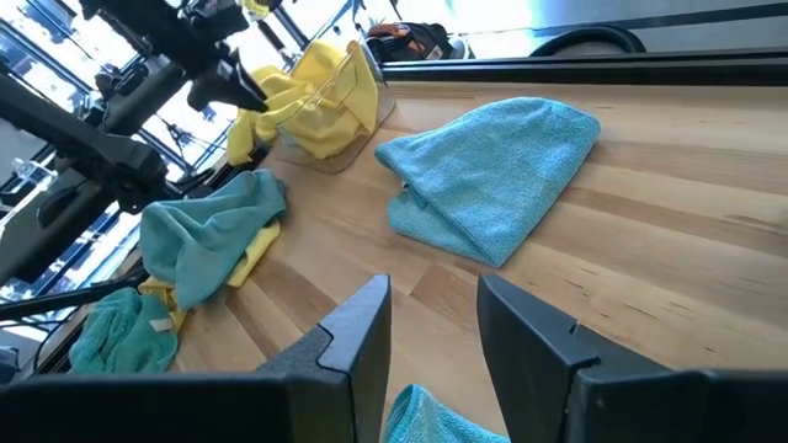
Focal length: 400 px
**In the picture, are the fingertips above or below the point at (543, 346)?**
above

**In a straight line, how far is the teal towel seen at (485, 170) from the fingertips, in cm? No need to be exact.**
30 cm

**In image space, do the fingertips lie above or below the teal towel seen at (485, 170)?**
below

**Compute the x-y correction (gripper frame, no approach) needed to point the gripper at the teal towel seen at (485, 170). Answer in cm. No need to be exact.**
right: 7 cm, down: 3 cm

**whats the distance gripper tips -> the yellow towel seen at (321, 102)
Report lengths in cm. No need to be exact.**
43 cm

